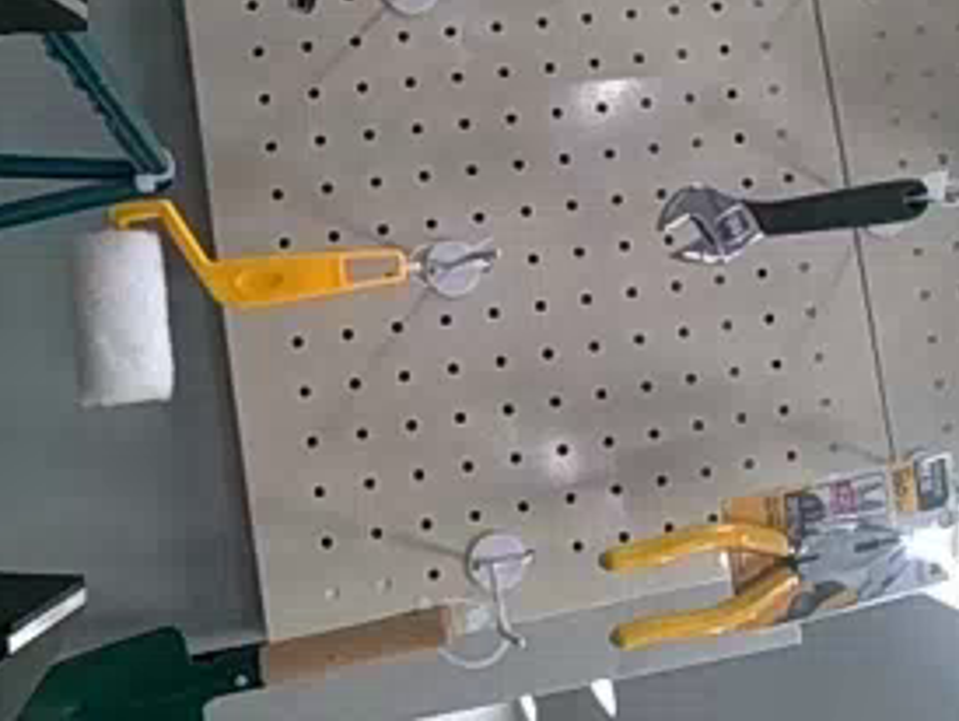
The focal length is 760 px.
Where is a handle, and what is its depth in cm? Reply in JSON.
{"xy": [306, 659], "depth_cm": 34.1}
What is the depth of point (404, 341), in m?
0.45
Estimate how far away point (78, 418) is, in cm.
45.9
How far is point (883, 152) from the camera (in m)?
0.49
